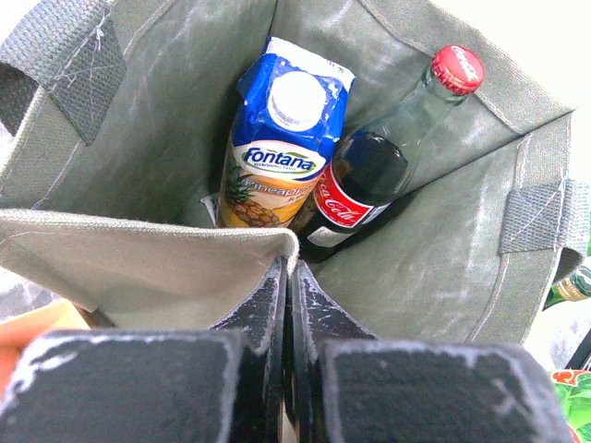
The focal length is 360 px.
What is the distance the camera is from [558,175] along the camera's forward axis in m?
0.180

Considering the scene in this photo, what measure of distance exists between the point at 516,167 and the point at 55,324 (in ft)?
1.293

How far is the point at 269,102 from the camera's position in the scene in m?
0.212

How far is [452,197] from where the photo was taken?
24.8 cm

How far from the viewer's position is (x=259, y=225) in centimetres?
34.3

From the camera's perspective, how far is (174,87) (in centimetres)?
22.7

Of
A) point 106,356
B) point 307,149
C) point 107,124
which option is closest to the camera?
point 106,356

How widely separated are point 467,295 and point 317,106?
5.33 inches

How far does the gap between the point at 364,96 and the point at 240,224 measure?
0.168 meters

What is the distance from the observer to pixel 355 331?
8.5 cm

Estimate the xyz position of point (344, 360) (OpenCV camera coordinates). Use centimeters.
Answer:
(0.5, 1.3, 3.3)

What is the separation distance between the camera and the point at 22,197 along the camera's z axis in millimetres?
146

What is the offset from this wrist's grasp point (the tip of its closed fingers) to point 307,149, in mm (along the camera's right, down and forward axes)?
(7, -66, 79)

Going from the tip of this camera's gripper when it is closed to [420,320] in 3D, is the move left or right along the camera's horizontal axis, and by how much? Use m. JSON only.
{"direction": "right", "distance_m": 0.075}

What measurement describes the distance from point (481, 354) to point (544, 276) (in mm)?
164

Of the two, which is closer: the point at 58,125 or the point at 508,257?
the point at 58,125

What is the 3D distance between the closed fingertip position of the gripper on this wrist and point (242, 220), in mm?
202

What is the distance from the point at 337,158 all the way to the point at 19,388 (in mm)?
254

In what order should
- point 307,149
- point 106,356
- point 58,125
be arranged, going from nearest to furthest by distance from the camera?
1. point 106,356
2. point 58,125
3. point 307,149

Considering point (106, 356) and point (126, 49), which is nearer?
point (106, 356)

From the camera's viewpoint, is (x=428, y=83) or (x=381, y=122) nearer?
(x=428, y=83)

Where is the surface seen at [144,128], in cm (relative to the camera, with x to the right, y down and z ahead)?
(-9.2, -5.8, 22.0)

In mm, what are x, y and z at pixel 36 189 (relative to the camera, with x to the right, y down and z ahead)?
(-110, -15, 152)

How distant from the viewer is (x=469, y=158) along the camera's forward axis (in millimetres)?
244

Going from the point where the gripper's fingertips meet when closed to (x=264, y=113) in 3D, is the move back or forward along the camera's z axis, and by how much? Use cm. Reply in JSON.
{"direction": "forward", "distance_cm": 6.5}

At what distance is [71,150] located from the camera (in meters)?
0.162

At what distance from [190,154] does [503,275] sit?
25.9cm
